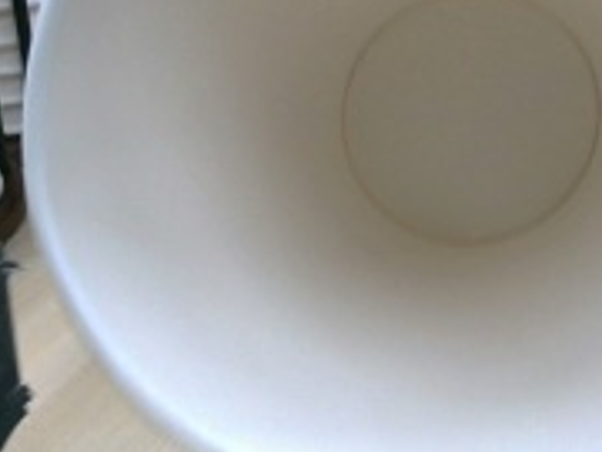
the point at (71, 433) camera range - 22 cm
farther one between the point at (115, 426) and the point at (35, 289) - the point at (35, 289)
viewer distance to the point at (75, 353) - 25 cm
